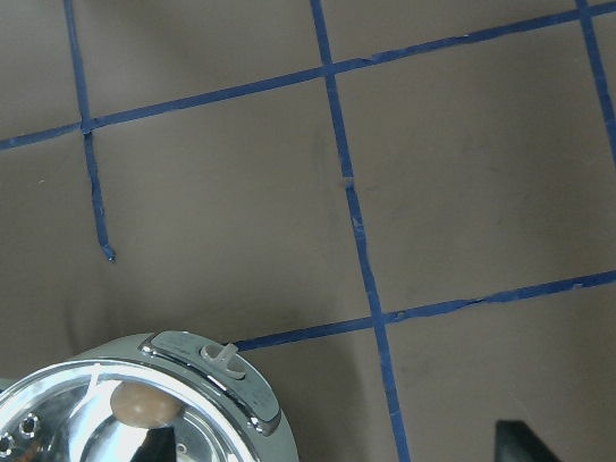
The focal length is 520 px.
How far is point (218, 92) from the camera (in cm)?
50.4
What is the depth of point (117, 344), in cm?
40.4
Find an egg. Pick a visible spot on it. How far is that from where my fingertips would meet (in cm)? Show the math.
Where the fingertips would meet: pixel (332, 438), depth ≈ 16.0 cm
Egg: pixel (140, 404), depth ≈ 42.1 cm
Ahead = object depth − fingertip depth = 42.1 − 16.0 = 26.1 cm
Right of the fingertips ≈ -13.7 cm
Down from the fingertips ≈ 7.1 cm
Total distance = √(ahead² + right² + down²) = √(26.1² + (-13.7)² + 7.1²) = 30.3 cm
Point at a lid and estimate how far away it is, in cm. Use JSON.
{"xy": [49, 448], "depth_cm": 43.6}
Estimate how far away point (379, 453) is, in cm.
46.8
